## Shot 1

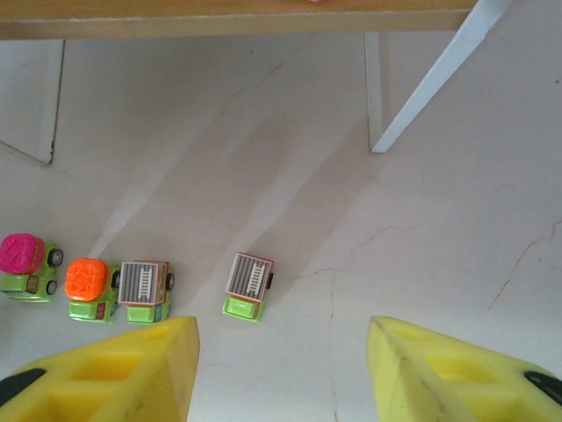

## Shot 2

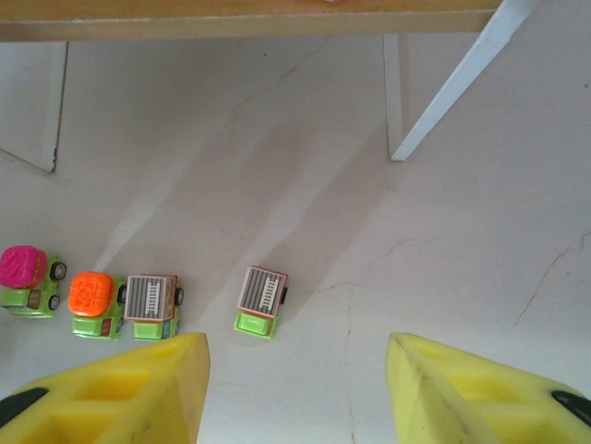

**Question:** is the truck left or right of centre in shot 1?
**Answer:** left

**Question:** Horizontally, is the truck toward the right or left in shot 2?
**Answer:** left

